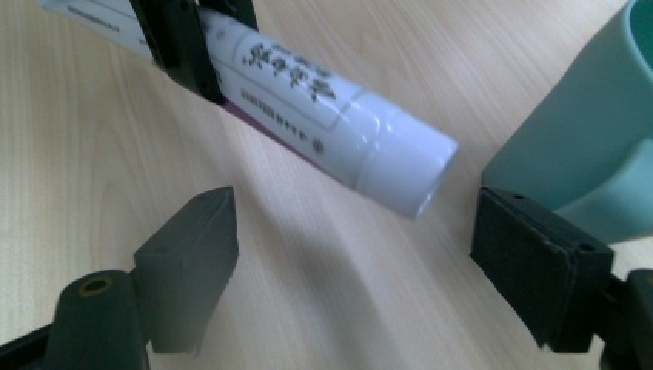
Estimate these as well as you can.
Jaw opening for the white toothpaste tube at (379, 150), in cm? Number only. 2.7
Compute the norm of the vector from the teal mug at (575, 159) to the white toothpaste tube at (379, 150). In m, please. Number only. 0.091
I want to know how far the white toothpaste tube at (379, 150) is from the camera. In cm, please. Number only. 9.3
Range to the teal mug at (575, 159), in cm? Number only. 13.0
